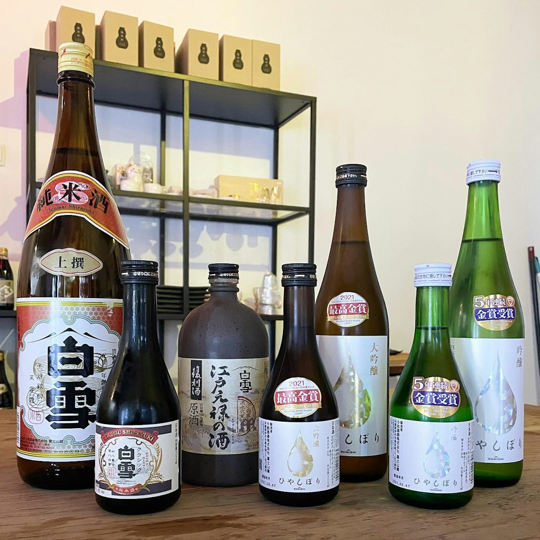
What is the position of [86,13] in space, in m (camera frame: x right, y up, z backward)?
(-0.60, 0.83, -1.76)

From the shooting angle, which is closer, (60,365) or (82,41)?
(60,365)

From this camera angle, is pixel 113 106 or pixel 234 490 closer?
pixel 234 490

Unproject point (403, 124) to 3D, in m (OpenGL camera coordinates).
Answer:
(0.62, 0.68, -2.53)

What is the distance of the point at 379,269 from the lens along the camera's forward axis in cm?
248

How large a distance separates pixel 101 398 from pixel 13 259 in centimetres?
167

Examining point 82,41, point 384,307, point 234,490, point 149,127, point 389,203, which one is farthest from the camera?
point 389,203

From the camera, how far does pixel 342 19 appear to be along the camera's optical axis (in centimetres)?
242

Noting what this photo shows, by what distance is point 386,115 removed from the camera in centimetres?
250

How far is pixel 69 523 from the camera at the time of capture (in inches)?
15.6

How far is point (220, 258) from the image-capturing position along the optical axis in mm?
2207

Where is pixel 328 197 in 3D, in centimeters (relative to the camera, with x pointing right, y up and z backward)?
(26, 32, -236)

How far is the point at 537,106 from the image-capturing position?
2908 mm

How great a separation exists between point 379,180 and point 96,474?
2222mm

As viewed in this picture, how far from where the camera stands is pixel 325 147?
2.37m

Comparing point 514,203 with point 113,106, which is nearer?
point 113,106

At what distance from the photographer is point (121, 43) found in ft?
5.91

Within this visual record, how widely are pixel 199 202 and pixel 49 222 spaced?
4.43ft

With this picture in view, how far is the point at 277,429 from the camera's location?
0.44m

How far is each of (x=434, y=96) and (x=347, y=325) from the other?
2.37m

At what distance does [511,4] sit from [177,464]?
125 inches

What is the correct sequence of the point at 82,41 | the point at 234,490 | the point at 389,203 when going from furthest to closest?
the point at 389,203, the point at 82,41, the point at 234,490

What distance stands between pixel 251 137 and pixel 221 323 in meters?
1.88
